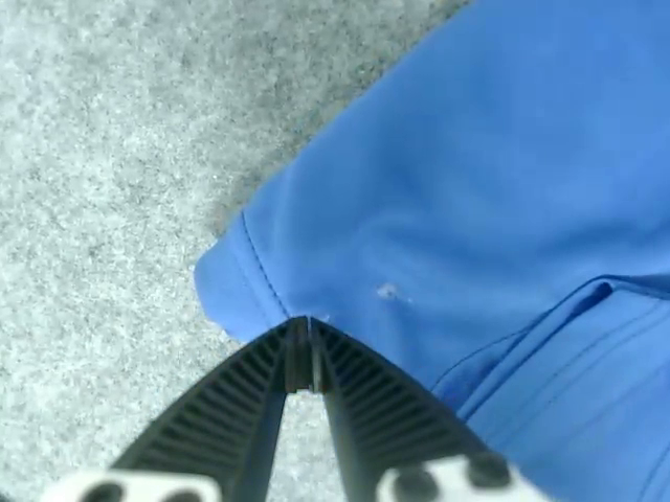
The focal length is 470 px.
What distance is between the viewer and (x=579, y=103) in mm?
159

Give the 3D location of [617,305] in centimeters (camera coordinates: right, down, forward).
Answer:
(10.4, 2.0, 17.4)

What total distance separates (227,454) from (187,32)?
0.134 m

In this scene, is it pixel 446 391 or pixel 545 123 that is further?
pixel 446 391

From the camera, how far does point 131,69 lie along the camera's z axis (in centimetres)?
16.1

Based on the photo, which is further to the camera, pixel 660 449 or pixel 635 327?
pixel 660 449

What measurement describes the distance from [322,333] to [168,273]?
8.7 centimetres

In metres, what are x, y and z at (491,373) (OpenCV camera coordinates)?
(0.062, 0.048, 0.185)

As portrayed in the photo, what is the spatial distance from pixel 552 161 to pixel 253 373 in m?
0.125

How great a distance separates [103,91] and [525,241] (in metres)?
0.157

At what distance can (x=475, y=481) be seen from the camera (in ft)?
0.242

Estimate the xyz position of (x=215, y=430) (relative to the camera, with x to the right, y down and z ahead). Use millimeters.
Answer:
(-22, 33, 88)

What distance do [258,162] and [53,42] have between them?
78mm

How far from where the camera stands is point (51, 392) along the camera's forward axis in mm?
201

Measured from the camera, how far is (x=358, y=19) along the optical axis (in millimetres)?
154

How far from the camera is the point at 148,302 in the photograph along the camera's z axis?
0.613ft

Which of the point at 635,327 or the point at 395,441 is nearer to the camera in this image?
the point at 395,441

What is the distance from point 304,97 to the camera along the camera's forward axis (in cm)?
16.2

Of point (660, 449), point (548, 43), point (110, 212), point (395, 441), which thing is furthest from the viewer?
point (660, 449)

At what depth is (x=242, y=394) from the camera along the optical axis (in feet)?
0.322

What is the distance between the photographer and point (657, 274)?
17.0 centimetres

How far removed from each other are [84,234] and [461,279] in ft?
0.462

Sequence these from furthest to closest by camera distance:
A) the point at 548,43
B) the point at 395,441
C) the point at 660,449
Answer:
the point at 660,449 → the point at 548,43 → the point at 395,441
